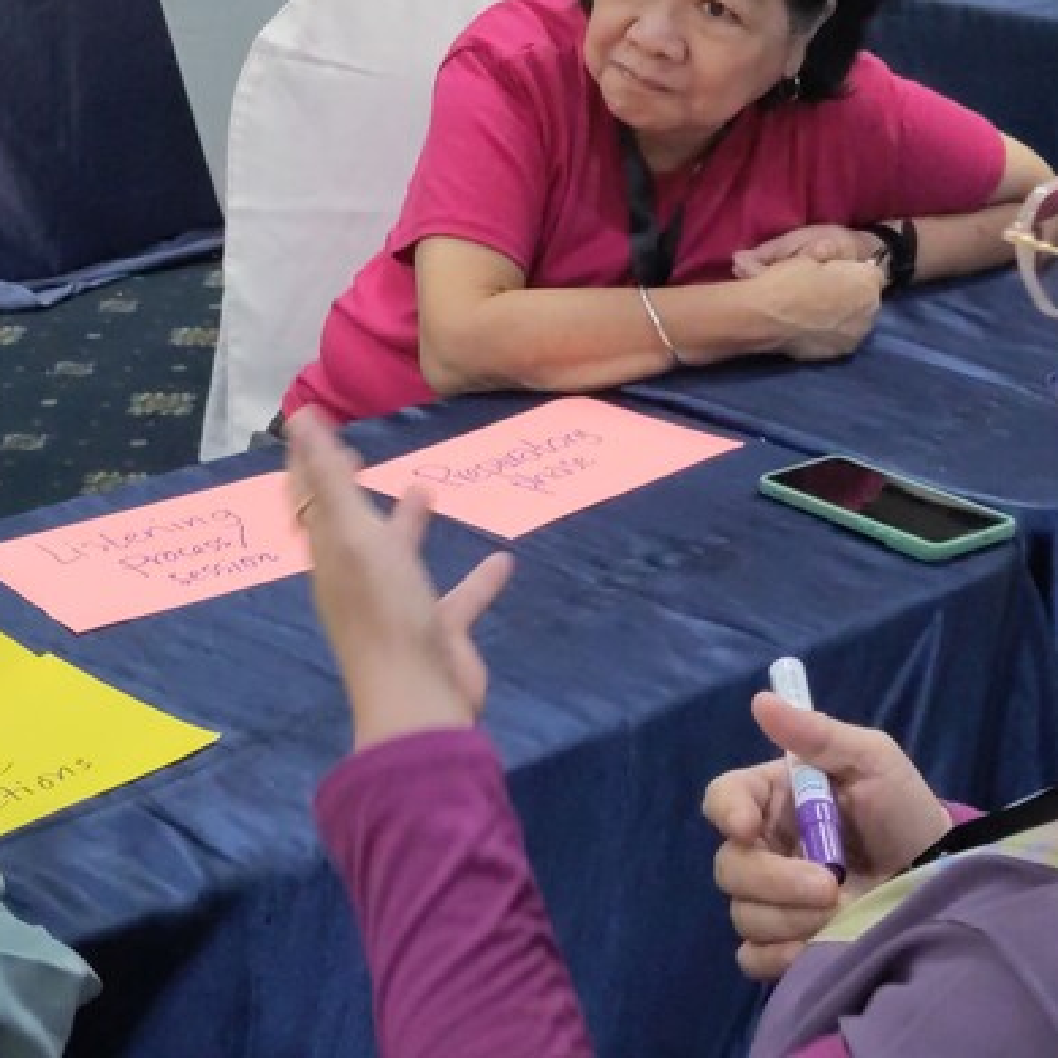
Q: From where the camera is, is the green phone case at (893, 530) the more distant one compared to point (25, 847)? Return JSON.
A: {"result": true}
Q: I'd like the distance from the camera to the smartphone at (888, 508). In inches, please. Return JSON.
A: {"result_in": 72.9}
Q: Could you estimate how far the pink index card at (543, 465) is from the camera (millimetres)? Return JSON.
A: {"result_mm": 1928}
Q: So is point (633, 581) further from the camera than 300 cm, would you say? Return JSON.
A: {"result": false}
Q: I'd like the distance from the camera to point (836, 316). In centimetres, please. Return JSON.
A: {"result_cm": 211.1}
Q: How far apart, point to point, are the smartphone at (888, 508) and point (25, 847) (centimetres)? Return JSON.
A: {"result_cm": 61.2}
